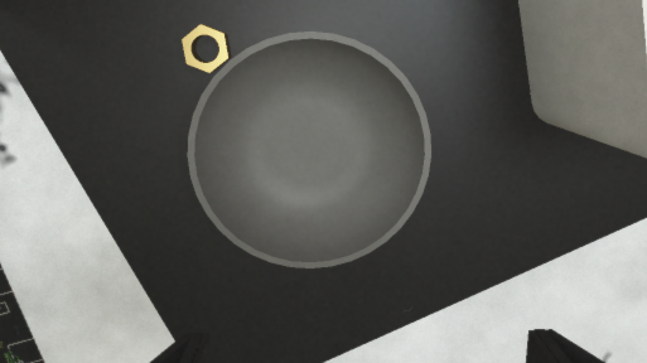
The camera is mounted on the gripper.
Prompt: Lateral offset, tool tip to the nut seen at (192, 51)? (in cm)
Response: I'd say 7.0 cm to the left.

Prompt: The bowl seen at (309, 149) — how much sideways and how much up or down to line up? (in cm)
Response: Move 1.7 cm to the left and 1.4 cm up to align with the bowl seen at (309, 149).

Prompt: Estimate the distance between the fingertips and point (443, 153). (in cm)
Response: About 14.6 cm from point (443, 153).

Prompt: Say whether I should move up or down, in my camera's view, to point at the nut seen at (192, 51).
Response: The answer is up.

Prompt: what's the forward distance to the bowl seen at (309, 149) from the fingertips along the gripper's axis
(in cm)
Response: Around 13.0 cm to go.

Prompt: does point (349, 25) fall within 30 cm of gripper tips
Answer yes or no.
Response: yes

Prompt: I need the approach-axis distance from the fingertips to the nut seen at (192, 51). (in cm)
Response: The nut seen at (192, 51) is 12.5 cm ahead.

